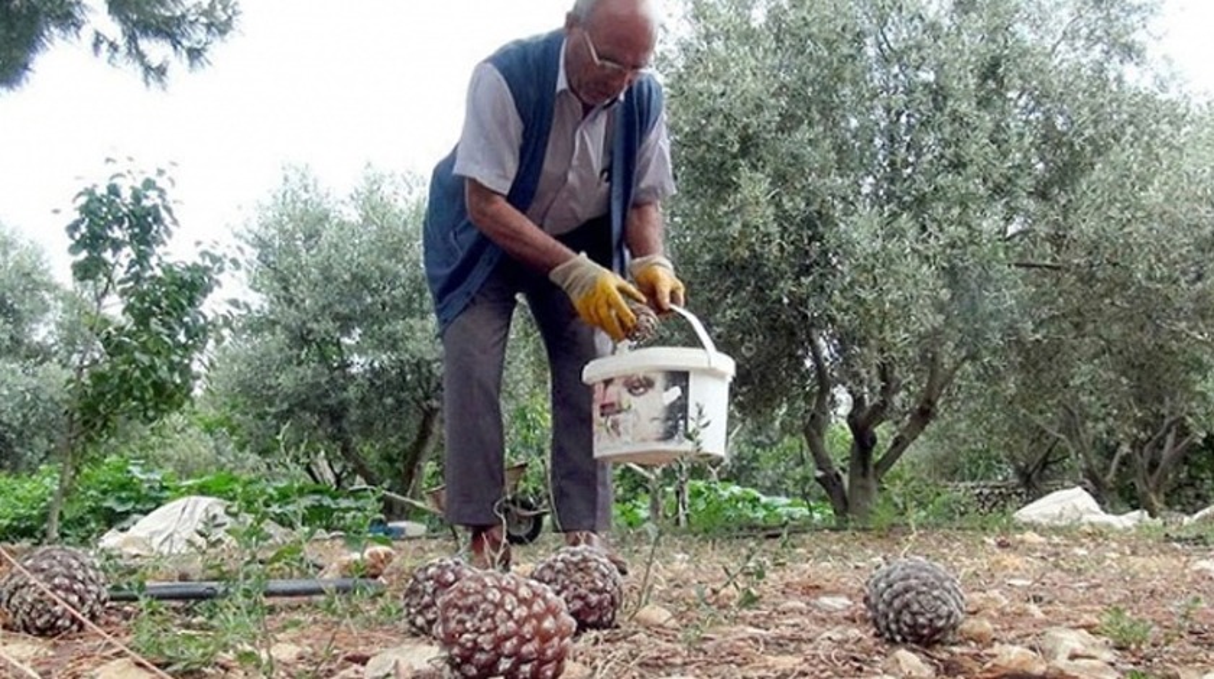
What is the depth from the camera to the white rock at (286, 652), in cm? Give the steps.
Edge pixels: (269, 650), (304, 652)
Real span across the view ≈ 4.7 cm
Span in pixels = √((304 - 269)² + (652 - 650)²) = 35 px
Focal length ≈ 1180 px
Depth = focal length · real span / span in pixels = 1180 · 4.7 / 35 = 158.5 cm
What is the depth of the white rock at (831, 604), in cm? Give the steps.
Edge pixels: (814, 603), (853, 603)
Real span across the view ≈ 7.0 cm
Span in pixels = 853 - 814 = 39 px
Depth = focal length · real span / span in pixels = 1180 · 7.0 / 39 = 211.8 cm
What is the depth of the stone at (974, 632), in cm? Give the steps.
Edge pixels: (957, 633), (995, 633)
Real span across the view ≈ 5.5 cm
Span in pixels = 995 - 957 = 38 px
Depth = focal length · real span / span in pixels = 1180 · 5.5 / 38 = 170.8 cm
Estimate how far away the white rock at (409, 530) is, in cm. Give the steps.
Edge pixels: (388, 529), (427, 528)
Real span across the view ≈ 21.9 cm
Span in pixels = √((427 - 388)² + (529 - 528)²) = 39 px
Depth = focal length · real span / span in pixels = 1180 · 21.9 / 39 = 662.6 cm
